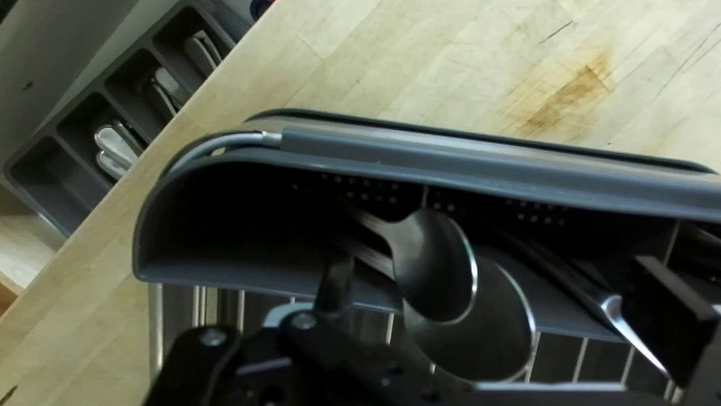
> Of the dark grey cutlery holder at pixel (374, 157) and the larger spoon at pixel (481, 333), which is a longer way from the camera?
dark grey cutlery holder
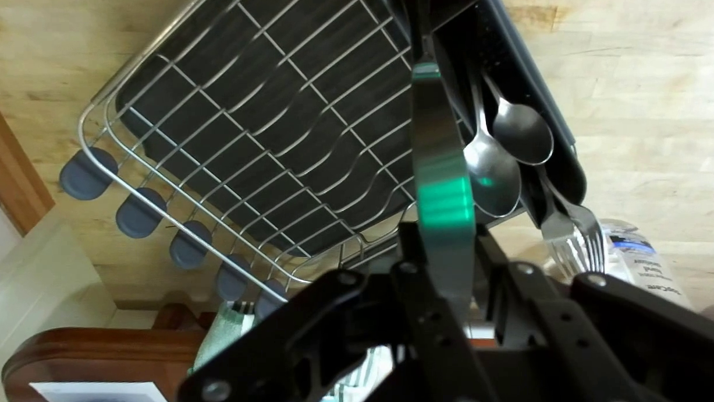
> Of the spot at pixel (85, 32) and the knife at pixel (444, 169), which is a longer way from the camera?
spot at pixel (85, 32)
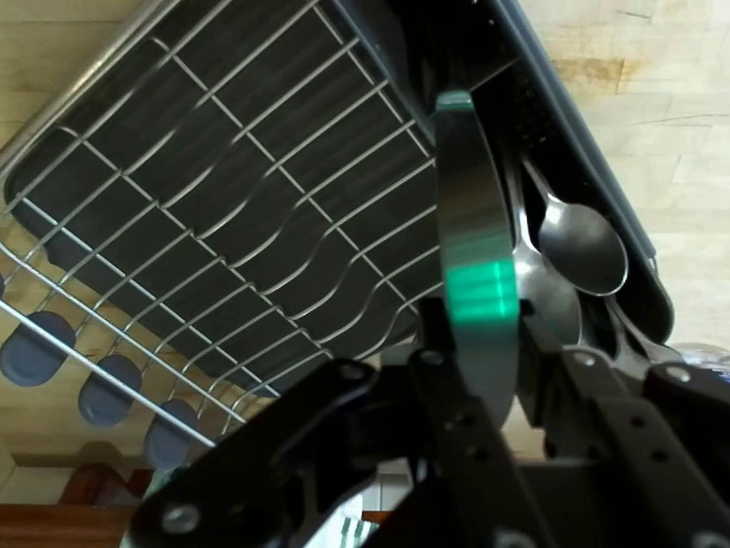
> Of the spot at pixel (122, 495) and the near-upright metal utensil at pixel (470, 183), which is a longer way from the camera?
spot at pixel (122, 495)
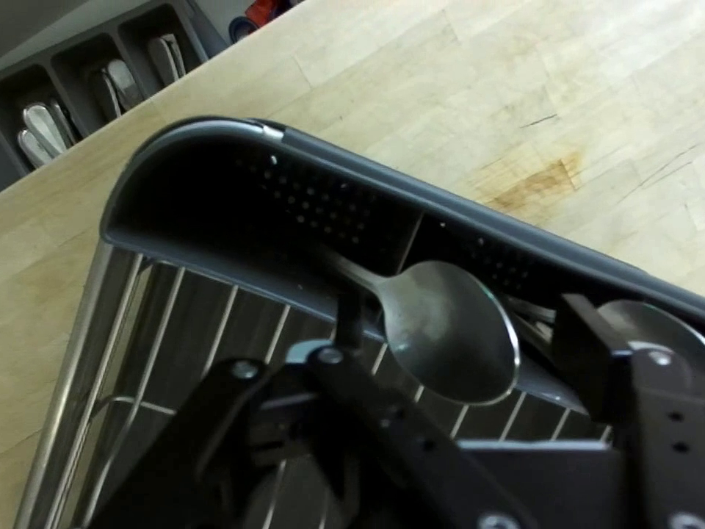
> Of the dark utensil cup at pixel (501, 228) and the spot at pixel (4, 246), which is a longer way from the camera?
spot at pixel (4, 246)
